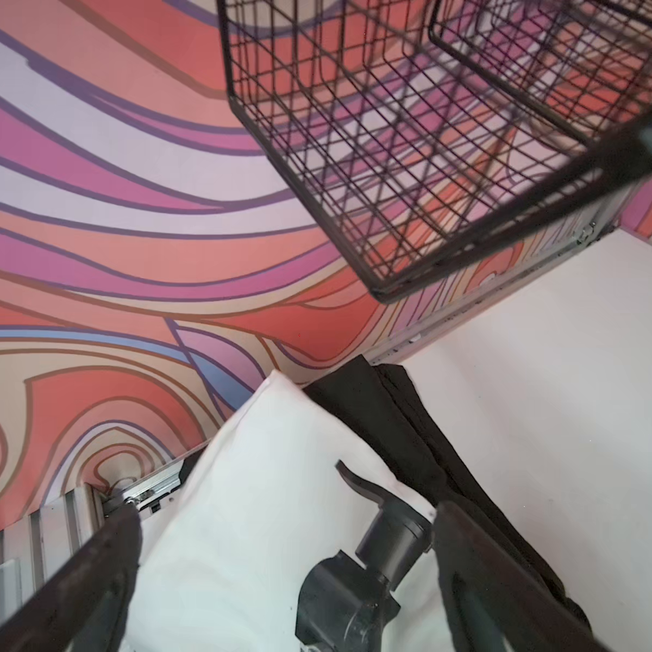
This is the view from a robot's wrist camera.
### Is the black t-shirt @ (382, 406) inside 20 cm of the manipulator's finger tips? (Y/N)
N

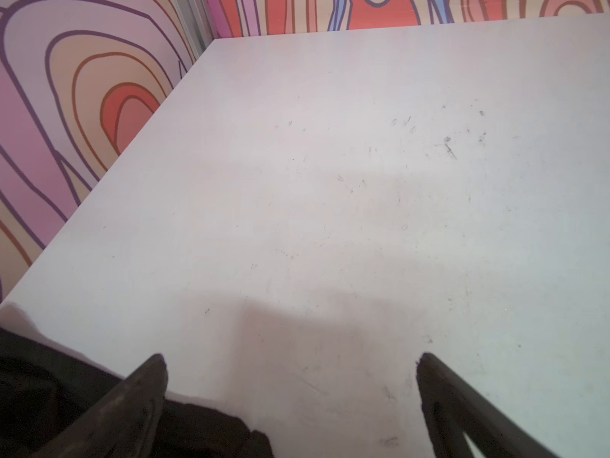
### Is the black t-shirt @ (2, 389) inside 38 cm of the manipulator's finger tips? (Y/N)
Y

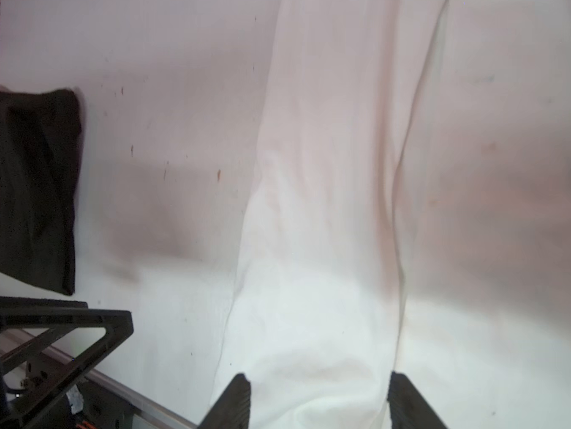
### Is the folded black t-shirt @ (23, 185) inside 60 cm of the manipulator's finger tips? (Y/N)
Y

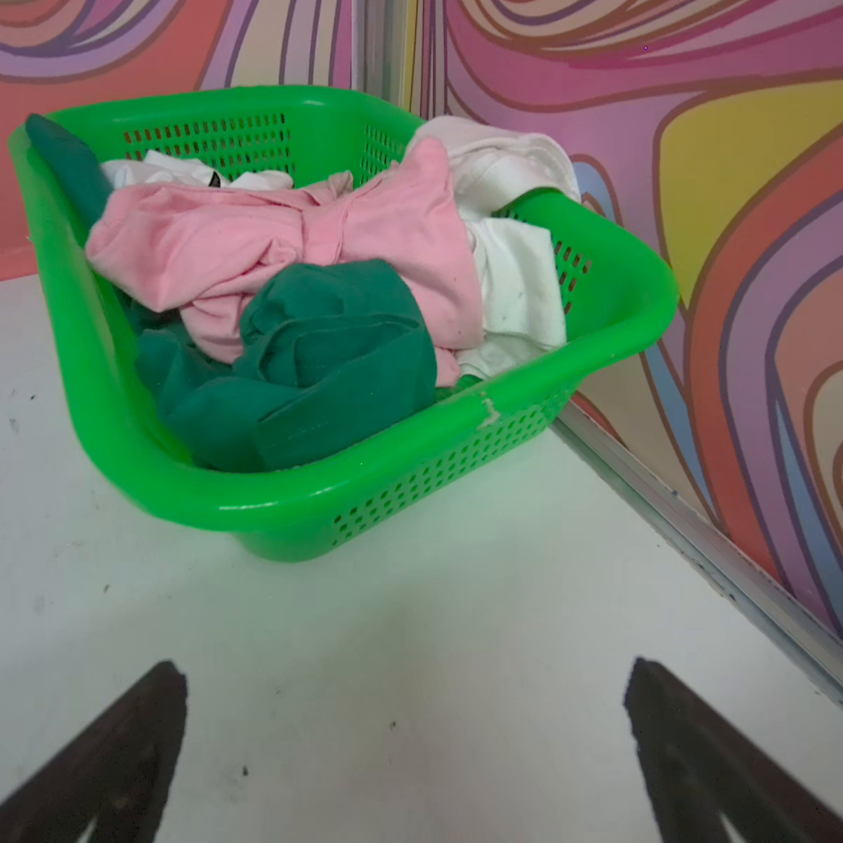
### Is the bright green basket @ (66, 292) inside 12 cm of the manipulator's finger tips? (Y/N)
N

